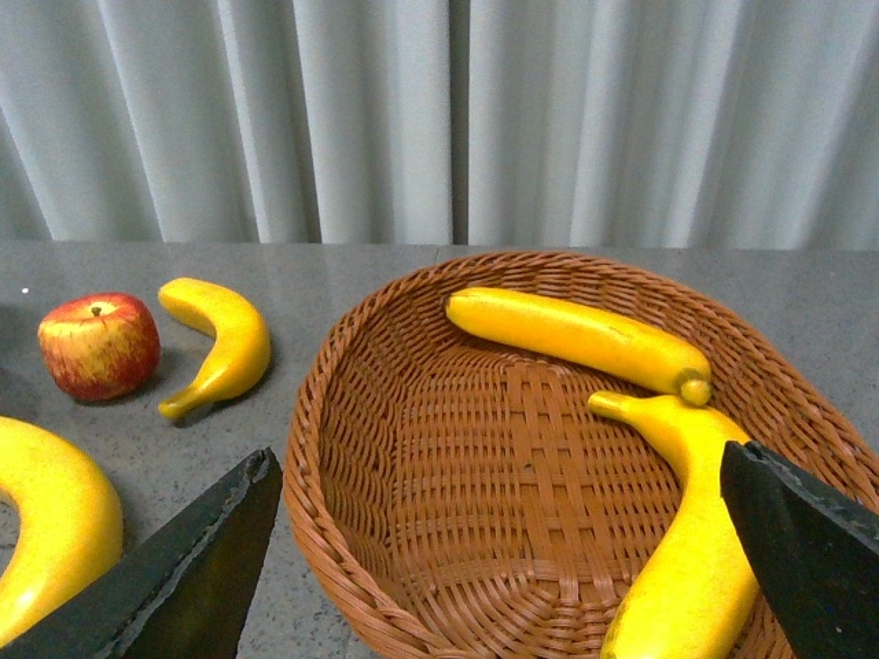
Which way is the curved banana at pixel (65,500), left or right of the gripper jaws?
left
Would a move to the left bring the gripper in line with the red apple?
Yep
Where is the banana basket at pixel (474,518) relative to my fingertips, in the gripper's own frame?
0.4 in right / 5.8 in down / 4.6 in forward
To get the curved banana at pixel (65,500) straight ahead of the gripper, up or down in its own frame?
Down
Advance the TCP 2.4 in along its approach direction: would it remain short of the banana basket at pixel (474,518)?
Yep
